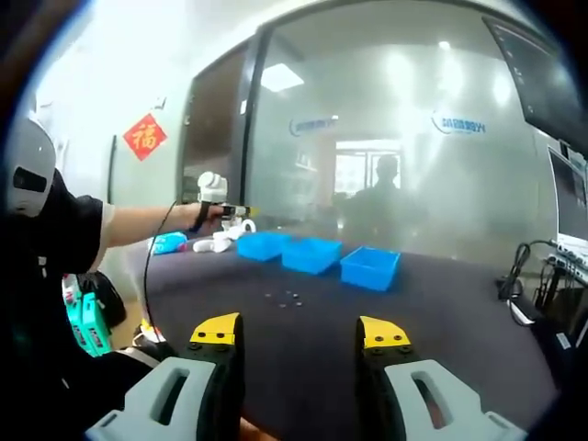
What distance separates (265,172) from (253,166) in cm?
9.8

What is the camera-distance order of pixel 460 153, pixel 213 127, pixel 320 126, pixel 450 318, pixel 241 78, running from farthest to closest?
1. pixel 213 127
2. pixel 241 78
3. pixel 320 126
4. pixel 460 153
5. pixel 450 318

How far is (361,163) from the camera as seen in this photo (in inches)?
28.38

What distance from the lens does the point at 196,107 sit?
4.417 feet

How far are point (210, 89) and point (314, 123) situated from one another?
118.4cm

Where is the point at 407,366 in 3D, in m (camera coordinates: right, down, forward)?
(0.041, 0.055, 0.054)

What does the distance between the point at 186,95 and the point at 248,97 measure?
3.441 ft

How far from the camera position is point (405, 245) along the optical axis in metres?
0.68

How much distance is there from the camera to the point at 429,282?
39.9cm

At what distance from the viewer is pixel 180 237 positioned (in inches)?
22.12

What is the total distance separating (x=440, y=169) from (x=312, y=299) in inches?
24.97

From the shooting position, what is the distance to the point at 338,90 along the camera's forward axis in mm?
709

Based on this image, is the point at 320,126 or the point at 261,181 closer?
the point at 320,126

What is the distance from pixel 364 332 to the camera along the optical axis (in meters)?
0.09

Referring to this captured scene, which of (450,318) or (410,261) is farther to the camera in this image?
(410,261)

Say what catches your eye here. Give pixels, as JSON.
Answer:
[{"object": "thin black cable", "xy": [145, 277]}, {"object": "black short sleeve", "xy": [73, 230]}]

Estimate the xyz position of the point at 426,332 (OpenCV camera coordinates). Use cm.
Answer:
(18.8, 16.1, 22.4)

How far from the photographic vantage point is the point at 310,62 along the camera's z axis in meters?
0.75
